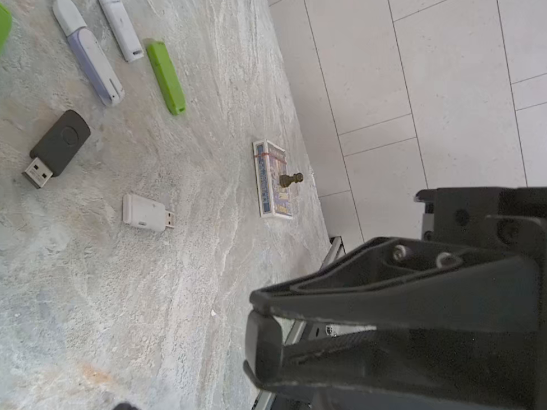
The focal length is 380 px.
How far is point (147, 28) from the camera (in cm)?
30.8
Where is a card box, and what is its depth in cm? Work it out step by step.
Location: (272, 179)
Edge pixels: (267, 140), (276, 216)
Size in pixels = √((276 − 267)² + (216 − 140)²) = 77 px
Physical size ≈ 8.4 cm
Distance = focal length × physical size / size in pixels = 380 × 8.4 / 77 = 41.5 cm
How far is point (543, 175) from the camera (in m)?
0.56
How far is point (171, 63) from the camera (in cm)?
31.3
